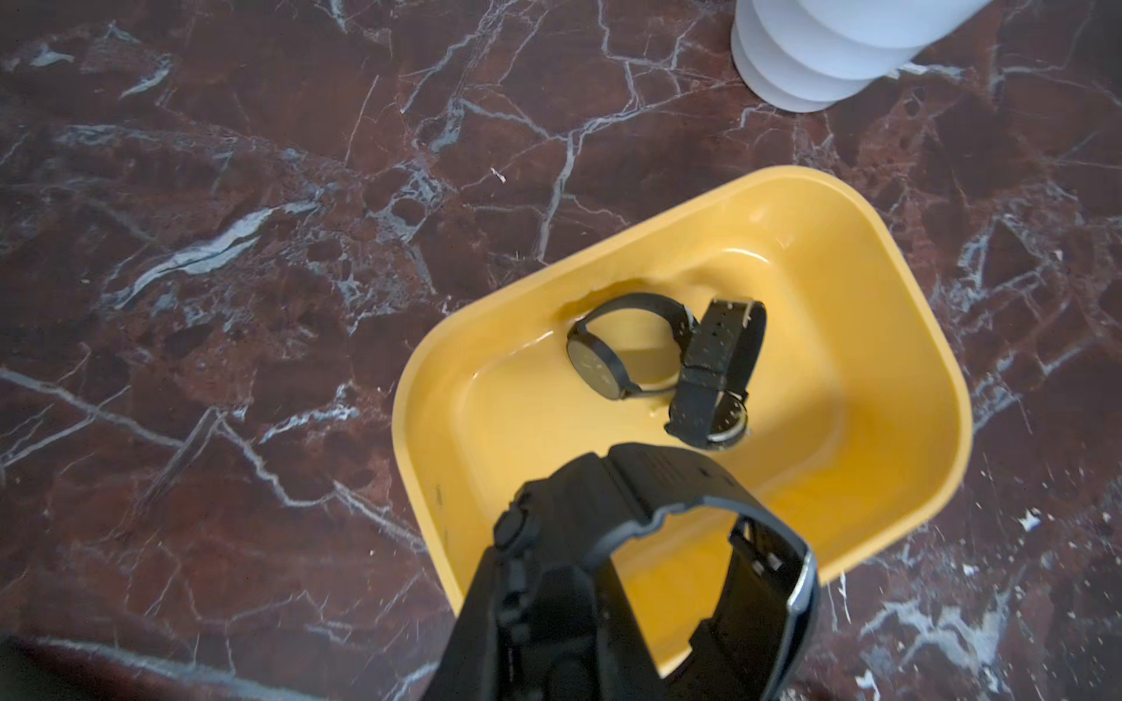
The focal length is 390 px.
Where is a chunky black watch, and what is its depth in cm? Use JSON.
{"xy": [547, 638], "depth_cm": 6.6}
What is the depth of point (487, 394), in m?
0.23
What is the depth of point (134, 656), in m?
0.21
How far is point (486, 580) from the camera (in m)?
0.07
